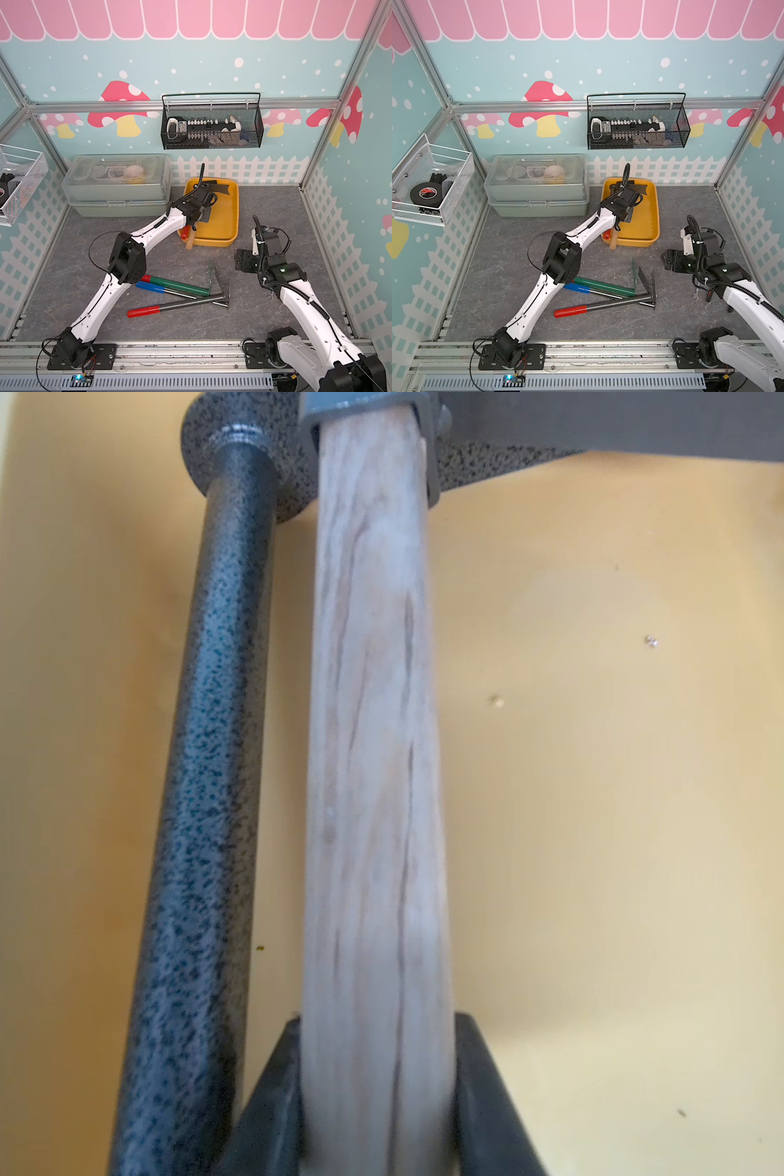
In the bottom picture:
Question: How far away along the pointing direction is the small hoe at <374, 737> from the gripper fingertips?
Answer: Roughly 12 millimetres

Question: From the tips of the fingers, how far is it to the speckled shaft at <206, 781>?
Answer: Roughly 62 millimetres

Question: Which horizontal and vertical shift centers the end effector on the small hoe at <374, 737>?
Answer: 0 millimetres left; 59 millimetres up

